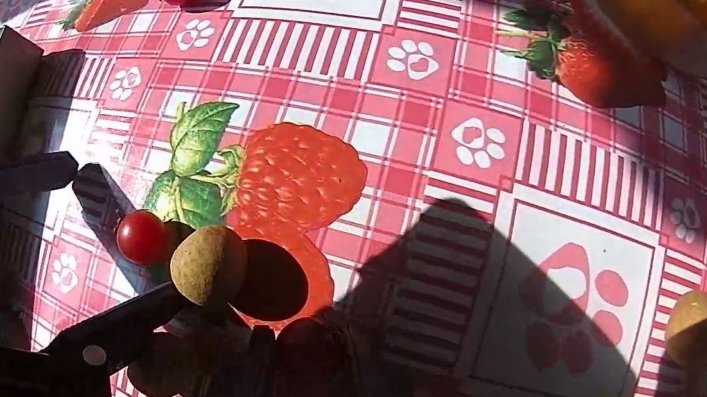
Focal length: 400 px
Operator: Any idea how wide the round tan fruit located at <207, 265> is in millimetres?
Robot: 24
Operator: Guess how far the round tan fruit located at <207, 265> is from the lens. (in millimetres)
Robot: 117
